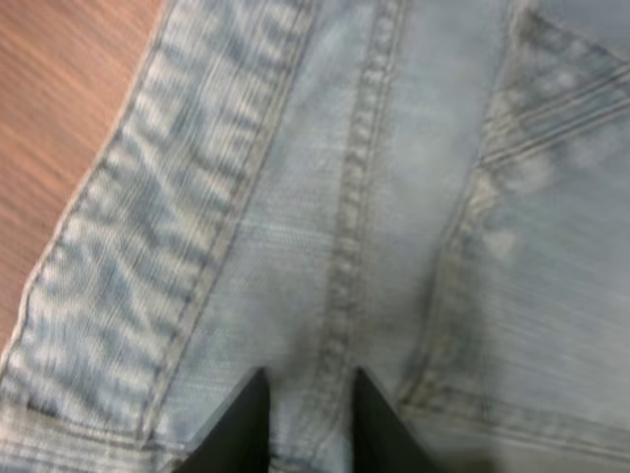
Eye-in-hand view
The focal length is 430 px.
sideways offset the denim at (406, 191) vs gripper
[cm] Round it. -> My estimate is 3 centimeters right.
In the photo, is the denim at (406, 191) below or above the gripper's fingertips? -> The denim at (406, 191) appears above the gripper's fingertips in the photo.
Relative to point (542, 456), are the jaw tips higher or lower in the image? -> In the image, the jaw tips appear higher than point (542, 456).
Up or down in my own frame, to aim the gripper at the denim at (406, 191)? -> It's up in the gripper's frame.
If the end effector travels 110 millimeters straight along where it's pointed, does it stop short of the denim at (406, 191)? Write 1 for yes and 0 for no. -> 0
